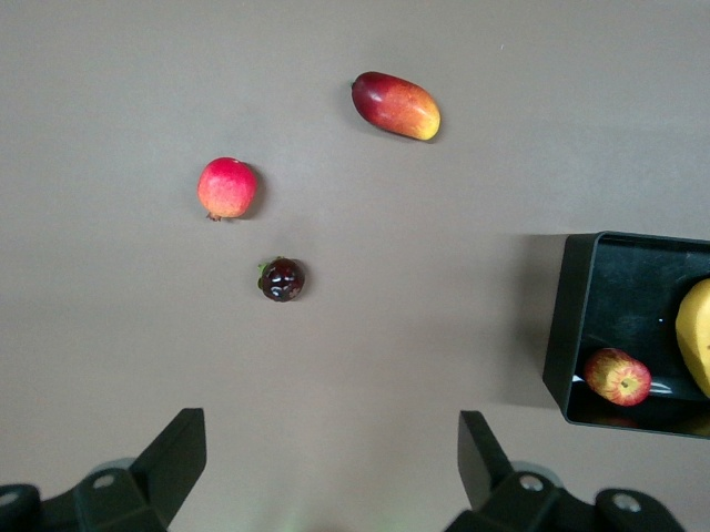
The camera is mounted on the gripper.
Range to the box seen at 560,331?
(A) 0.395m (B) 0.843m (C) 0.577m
C

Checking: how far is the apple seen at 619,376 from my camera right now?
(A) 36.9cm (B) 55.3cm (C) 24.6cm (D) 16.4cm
B

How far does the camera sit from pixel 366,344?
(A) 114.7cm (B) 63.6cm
B

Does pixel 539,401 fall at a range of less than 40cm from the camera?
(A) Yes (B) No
B

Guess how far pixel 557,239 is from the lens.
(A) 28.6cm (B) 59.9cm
B

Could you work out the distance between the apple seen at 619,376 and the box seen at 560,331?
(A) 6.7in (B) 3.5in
B

